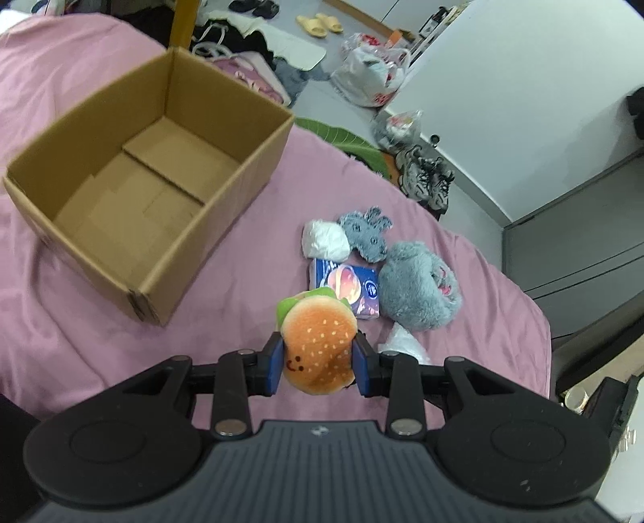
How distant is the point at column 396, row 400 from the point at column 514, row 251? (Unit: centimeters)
Somewhere around 154.4 centimetres.
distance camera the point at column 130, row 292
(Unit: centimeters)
Roughly 13.3 centimetres.
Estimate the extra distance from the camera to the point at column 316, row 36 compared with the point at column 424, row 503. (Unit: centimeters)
123.8 centimetres behind.
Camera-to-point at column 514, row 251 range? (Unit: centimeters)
About 127.3 centimetres.
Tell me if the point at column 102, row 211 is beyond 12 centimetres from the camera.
yes
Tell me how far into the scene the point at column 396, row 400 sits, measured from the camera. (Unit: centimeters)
Around 7.2 centimetres.
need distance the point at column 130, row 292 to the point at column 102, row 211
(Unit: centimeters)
My estimate is 14.7 centimetres.
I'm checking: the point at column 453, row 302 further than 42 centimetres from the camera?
no
